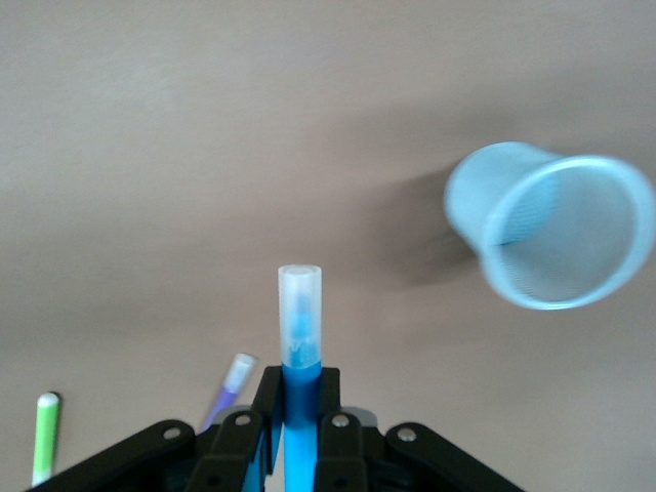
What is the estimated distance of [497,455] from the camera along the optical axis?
0.405 metres

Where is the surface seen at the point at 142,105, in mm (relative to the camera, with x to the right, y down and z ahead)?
(-138, -105, 289)

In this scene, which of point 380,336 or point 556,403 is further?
point 556,403

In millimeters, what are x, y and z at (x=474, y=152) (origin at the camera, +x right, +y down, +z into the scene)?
(107, -71, 296)

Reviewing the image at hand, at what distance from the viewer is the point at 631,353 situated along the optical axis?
358mm

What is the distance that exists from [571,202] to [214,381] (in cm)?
33.9

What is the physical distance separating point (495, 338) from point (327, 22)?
292mm

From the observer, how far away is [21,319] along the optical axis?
35.6 cm

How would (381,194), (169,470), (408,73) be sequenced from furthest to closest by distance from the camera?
(381,194), (408,73), (169,470)

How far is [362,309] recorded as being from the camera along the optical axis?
34.6cm

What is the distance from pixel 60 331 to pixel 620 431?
1.793 ft

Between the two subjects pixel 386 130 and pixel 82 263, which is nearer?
pixel 386 130

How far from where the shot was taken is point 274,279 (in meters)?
0.337

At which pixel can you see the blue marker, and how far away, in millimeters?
(300, 338), 142 millimeters

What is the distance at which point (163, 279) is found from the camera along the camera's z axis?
33.9 centimetres

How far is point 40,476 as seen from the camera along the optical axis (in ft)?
1.358

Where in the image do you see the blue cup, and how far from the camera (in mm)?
(558, 231), 289 mm

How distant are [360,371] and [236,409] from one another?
254mm

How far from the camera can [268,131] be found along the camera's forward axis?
0.294 metres
